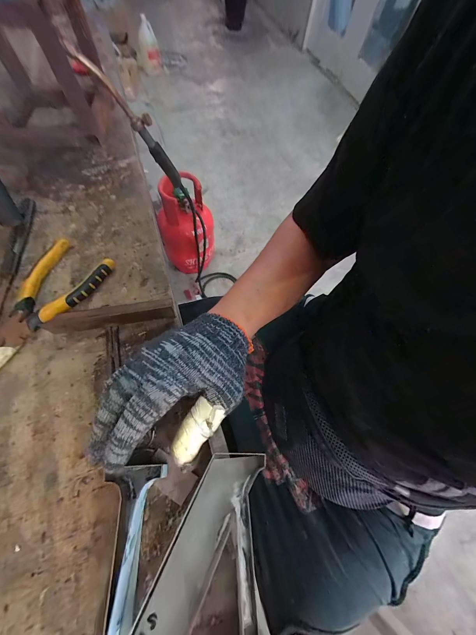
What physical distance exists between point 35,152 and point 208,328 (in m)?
0.438

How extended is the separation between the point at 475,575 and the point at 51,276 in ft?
4.838

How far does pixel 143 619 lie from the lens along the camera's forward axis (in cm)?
17.8

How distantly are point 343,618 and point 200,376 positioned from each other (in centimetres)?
45.2

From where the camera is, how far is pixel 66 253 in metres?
0.311

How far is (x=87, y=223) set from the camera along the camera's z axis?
0.339 metres

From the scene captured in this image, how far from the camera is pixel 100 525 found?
0.206 metres

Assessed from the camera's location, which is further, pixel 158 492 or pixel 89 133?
pixel 89 133

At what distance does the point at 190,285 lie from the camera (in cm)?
122.1

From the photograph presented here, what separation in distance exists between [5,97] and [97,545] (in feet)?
2.440

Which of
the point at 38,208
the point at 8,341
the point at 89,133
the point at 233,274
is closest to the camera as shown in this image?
the point at 8,341

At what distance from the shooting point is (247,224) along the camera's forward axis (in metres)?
1.405

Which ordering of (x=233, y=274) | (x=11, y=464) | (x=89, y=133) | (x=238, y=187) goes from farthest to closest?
(x=238, y=187) → (x=233, y=274) → (x=89, y=133) → (x=11, y=464)

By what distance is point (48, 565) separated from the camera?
194mm

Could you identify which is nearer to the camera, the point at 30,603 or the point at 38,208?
the point at 30,603

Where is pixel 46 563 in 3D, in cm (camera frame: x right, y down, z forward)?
(-15.3, 19.7, 19.4)

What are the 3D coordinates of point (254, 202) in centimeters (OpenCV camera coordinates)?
(9.8, -70.0, 147.7)

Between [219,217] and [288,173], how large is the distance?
74.2 centimetres

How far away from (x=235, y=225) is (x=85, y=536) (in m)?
1.373

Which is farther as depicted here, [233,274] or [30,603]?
[233,274]

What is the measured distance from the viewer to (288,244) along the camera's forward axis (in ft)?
1.058

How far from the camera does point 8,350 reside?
25.2 centimetres

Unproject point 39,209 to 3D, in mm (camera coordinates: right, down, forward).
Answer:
(-283, -154, 346)
